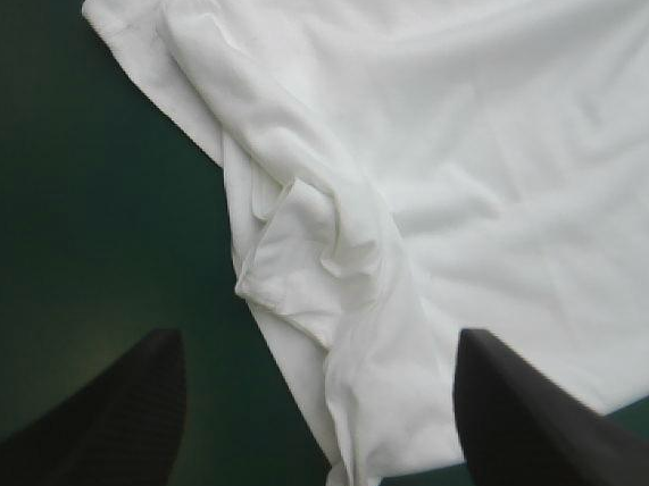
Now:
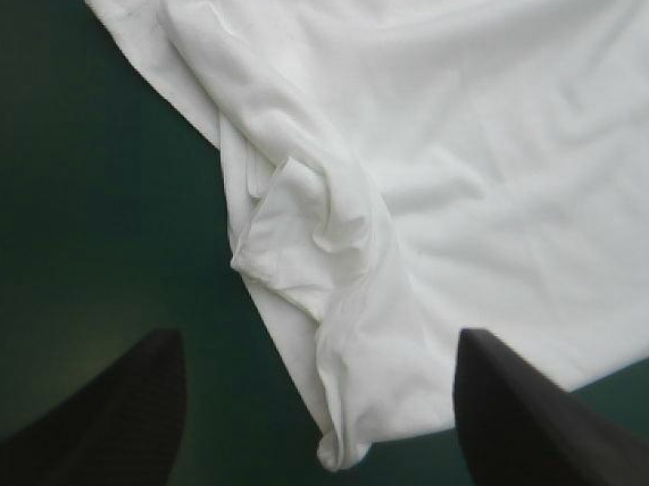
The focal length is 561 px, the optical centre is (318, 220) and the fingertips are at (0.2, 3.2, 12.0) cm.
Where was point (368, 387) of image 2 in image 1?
[380, 421]
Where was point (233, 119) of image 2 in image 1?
[237, 137]
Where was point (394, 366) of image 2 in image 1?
[407, 398]
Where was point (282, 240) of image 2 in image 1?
[289, 264]
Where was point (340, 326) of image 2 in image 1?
[350, 355]
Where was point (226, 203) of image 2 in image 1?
[230, 224]
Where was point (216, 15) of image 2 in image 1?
[219, 28]
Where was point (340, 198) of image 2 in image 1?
[349, 221]
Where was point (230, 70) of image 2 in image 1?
[233, 87]
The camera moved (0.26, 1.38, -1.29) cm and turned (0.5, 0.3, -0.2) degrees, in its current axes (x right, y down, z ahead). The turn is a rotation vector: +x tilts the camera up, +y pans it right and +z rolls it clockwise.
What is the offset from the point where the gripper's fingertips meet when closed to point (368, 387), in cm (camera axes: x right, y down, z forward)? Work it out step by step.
Match in image 1: (380, 421)
Lens distortion: small
Without the rotation = (380, 421) rotated by (-0.5, -0.3, 0.2) degrees = (377, 427)
Parallax in y = 427 - 387 = 40 px
Pixels from centre = 427 - 220 = 207 px
Depth = (focal length * move down - pixels from centre * move ahead) / parallax = (561 * 1.38 - 207 * (-1.29)) / 40 = (774.18 - (-267.03)) / 40 = 1041.21 / 40 = 26.0 cm
Right of the camera = (x - centre x) * depth / focal length = (368 - 318) * 26.0 / 561 = 2.3 cm
Down from the camera = (y - centre y) * depth / focal length = (387 - 220) * 26.0 / 561 = 7.7 cm
From the fingertips = (right, down, depth) - fingertips = (2.3, 7.7, 26.0) - (0.2, 3.2, 12.0) = (2.1, 4.5, 14.0) cm
Would the fingertips close on that exact spot? no
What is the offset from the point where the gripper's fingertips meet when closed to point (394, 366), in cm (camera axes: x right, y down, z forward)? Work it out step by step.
Match in image 1: (407, 398)
Lens distortion: small
Without the rotation = (407, 398) rotated by (-0.5, -0.3, 0.2) degrees = (404, 404)
Parallax in y = 404 - 366 = 38 px
Pixels from centre = 404 - 220 = 184 px
Depth = (focal length * move down - pixels from centre * move ahead) / parallax = (561 * 1.38 - 184 * (-1.29)) / 38 = (774.18 - (-237.36)) / 38 = 1011.54 / 38 = 26.6 cm
Right of the camera = (x - centre x) * depth / focal length = (394 - 318) * 26.6 / 561 = 3.6 cm
Down from the camera = (y - centre y) * depth / focal length = (366 - 220) * 26.6 / 561 = 6.9 cm
From the fingertips = (right, down, depth) - fingertips = (3.6, 6.9, 26.6) - (0.2, 3.2, 12.0) = (3.4, 3.7, 14.6) cm
Would the fingertips close on that exact spot? no
